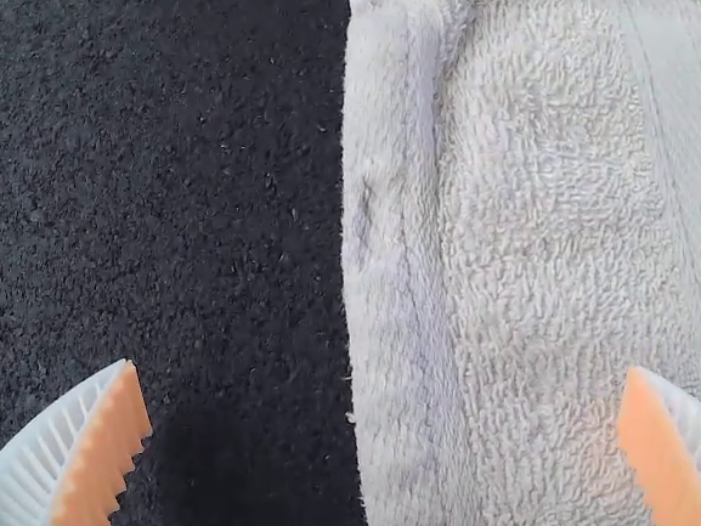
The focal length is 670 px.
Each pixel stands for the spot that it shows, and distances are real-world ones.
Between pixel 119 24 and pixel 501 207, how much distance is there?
10.1 cm

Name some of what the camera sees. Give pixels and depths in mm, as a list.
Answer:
- towel [550,235]: 119 mm

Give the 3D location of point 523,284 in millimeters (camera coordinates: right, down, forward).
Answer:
(31, 4, 117)

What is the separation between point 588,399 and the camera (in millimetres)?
110

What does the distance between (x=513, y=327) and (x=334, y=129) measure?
52 mm

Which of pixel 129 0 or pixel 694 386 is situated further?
pixel 129 0

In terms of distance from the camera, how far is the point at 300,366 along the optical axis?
11.8 centimetres

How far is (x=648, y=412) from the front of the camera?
100mm

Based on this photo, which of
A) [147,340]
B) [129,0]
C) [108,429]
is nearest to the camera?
[108,429]

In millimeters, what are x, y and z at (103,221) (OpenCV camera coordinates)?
(-51, -9, 129)

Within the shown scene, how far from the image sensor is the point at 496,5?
13.5cm

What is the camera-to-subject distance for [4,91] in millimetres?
144

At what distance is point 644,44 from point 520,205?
0.053 meters

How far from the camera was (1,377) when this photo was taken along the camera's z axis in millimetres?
121

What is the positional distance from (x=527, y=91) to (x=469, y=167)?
21mm

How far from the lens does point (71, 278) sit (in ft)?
0.414

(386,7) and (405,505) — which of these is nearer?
(405,505)

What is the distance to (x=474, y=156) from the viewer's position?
0.125 m
